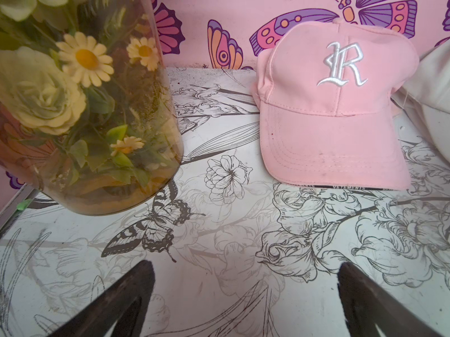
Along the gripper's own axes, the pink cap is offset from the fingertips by 0.087 metres right, 0.081 metres up and 0.147 metres forward.
